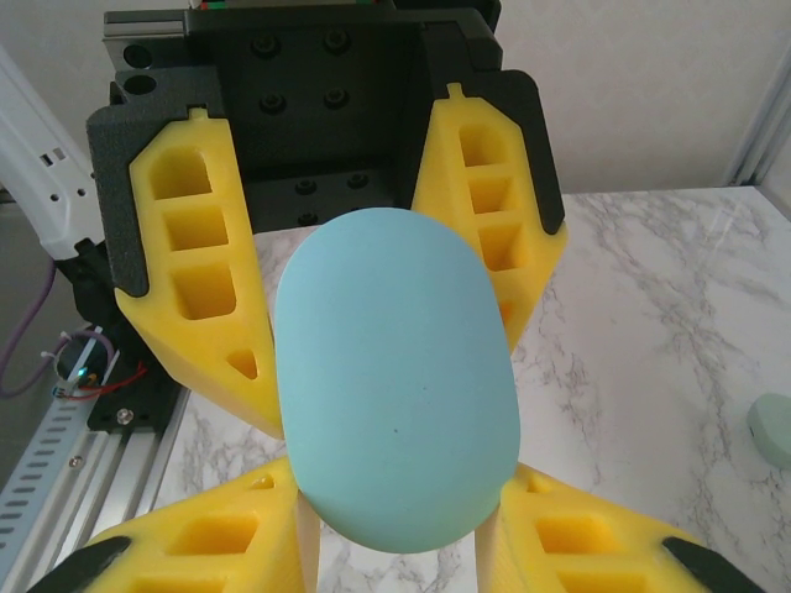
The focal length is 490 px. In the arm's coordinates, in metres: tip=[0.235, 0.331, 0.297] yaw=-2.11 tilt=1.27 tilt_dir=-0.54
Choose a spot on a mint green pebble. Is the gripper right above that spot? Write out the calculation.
Mint green pebble: at (397, 388)
Going straight down, the gripper lands at: (397, 485)
Offset right in the picture ≈ 0.000 m
Offset up in the picture ≈ 0.004 m
Picture right, in the arm's axes = (cos(yaw), sin(yaw)) = (cos(-2.11), sin(-2.11)) = (-0.513, -0.858)
Picture up, in the arm's axes = (-sin(yaw), cos(yaw)) = (0.858, -0.513)
Move = offset right × picture right + offset up × picture up = 0.000 × (-0.513, -0.858) + 0.004 × (0.858, -0.513) = (0.003, -0.002) m
New position = tip + move = (0.235, 0.331) + (0.003, -0.002) = (0.238, 0.329) m
Length of the move = √(0.003² + (-0.002)²) = 0.004 m
Lined up (within 0.02 m)? 0.004 < 0.02, so yes
